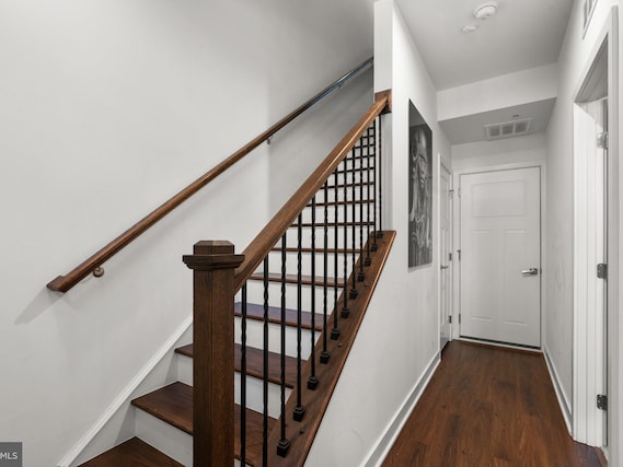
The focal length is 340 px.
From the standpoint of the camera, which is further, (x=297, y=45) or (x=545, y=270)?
(x=545, y=270)

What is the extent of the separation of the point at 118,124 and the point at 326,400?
1.59 metres

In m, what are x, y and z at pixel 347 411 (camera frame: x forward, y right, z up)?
(1.48, 0.15, -0.76)

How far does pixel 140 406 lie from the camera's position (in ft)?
5.41

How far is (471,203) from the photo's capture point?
13.4 feet

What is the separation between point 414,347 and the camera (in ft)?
8.22

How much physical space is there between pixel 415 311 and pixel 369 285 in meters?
0.99

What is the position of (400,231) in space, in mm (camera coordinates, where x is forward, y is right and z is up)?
(2175, 550, 14)

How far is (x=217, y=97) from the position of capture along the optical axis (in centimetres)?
217

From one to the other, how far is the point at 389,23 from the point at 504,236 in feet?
9.08

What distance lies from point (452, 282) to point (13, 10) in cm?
427

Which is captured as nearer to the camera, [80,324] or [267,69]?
[80,324]

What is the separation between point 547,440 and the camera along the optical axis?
6.84 ft

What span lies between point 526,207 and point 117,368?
4.00 meters

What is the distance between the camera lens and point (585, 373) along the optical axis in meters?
2.01

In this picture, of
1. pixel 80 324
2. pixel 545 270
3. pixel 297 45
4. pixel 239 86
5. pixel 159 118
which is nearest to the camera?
pixel 80 324

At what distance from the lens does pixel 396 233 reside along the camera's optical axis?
2.11m

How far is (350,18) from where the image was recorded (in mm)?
2982

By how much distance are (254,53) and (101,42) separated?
43.9 inches

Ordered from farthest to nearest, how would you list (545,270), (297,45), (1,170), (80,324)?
(545,270), (297,45), (80,324), (1,170)

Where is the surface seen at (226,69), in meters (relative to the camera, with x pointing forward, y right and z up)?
(2.23, -0.56, 1.07)

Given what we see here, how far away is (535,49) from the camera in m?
2.67

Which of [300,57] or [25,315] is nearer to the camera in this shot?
[25,315]
